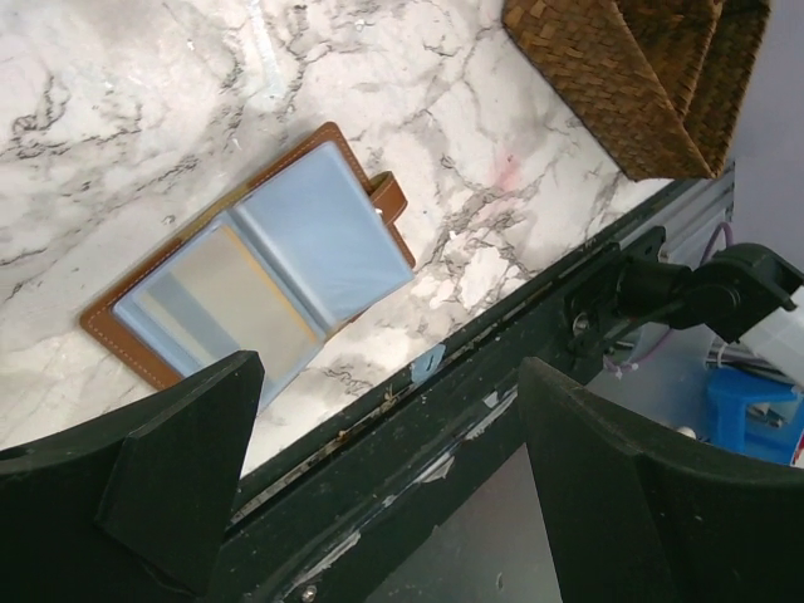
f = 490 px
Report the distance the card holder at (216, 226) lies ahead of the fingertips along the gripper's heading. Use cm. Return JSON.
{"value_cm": 10.1}
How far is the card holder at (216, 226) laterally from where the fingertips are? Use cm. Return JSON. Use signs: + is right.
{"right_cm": -8.5}
